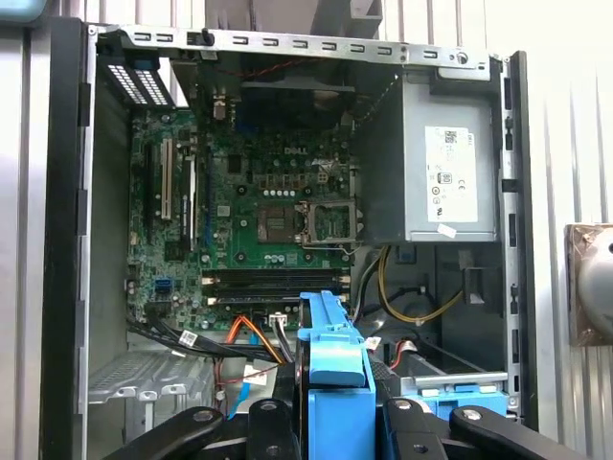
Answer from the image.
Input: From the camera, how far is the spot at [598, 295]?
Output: 460 mm
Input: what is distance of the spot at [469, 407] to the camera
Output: 113 mm
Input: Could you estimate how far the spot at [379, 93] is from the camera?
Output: 349 mm
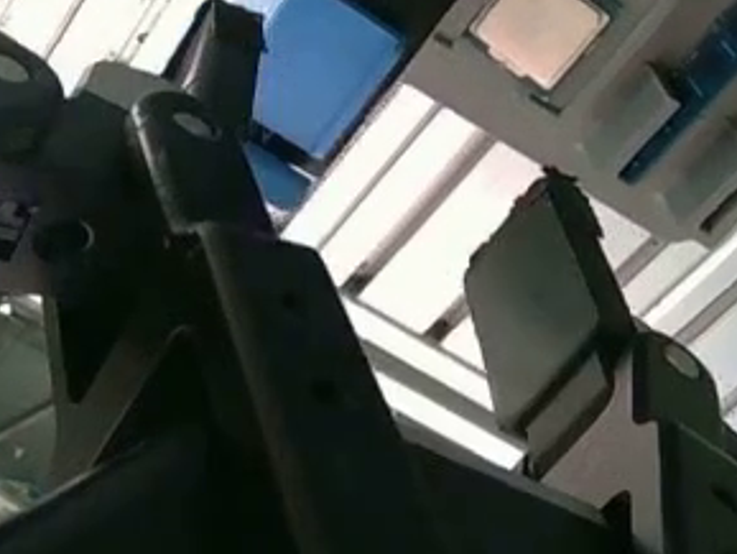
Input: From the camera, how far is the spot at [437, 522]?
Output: 75 mm
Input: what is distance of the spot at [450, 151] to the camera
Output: 357 mm
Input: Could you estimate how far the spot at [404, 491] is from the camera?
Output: 76 mm
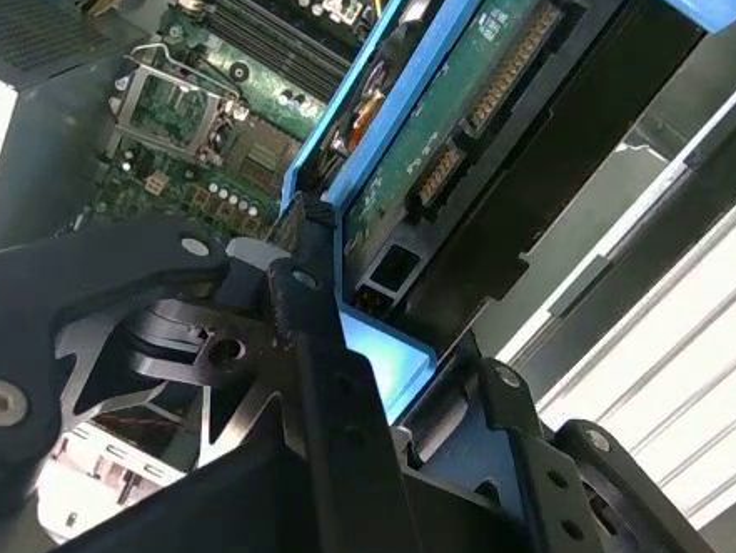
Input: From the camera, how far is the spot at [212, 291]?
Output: 108 mm
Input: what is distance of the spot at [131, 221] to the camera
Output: 104 mm
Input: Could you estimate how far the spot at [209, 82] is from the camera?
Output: 395 mm
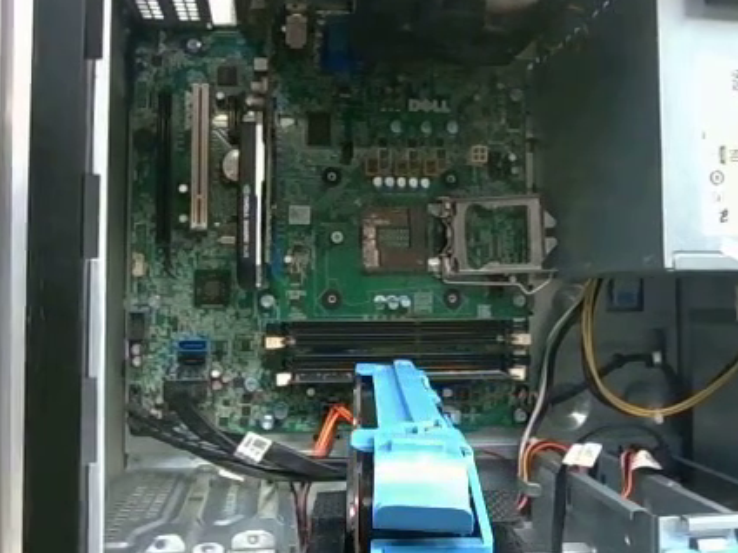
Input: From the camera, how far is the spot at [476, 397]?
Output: 429 mm
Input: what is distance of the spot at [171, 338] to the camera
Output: 405 mm
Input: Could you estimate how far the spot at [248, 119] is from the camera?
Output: 354 mm
